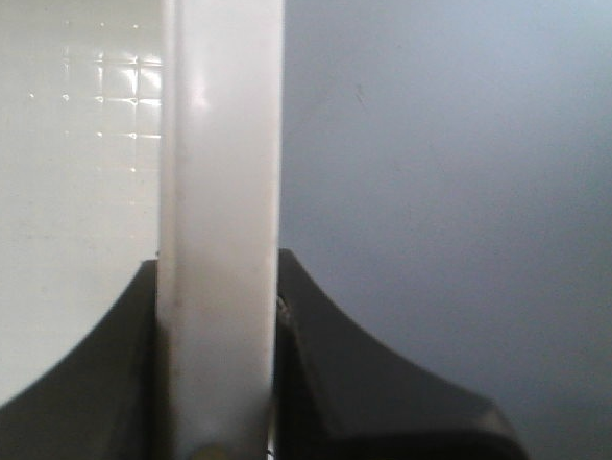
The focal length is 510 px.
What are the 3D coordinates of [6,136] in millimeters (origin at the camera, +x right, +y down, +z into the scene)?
(-155, -49, 271)

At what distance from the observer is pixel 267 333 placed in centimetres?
8.7

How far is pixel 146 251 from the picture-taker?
1.024ft

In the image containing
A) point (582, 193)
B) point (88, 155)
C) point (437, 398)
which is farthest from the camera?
point (582, 193)

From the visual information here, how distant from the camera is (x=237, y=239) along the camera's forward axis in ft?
0.284

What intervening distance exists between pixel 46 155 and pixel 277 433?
23.6 centimetres

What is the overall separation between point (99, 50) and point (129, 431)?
0.272 metres

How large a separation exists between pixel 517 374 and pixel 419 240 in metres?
0.322

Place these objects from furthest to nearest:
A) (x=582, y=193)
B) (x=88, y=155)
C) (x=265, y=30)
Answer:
1. (x=582, y=193)
2. (x=88, y=155)
3. (x=265, y=30)

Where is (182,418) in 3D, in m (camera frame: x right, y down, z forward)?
(-0.020, 0.030, 0.084)

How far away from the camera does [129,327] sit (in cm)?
8.9

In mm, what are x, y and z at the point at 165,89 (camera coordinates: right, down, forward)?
(-23, -23, 85)

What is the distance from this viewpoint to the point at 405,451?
0.054 m

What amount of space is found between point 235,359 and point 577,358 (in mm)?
1156

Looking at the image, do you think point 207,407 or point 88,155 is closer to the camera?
point 207,407

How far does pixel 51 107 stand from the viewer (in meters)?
0.278

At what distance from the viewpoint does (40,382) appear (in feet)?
0.238

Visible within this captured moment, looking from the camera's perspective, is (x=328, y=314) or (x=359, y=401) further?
(x=328, y=314)

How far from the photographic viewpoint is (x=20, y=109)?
0.276 meters

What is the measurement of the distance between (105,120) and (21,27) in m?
0.065

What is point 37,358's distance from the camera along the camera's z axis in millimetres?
299

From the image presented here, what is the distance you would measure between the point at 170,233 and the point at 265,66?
1.25 inches

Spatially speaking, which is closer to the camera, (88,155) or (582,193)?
(88,155)
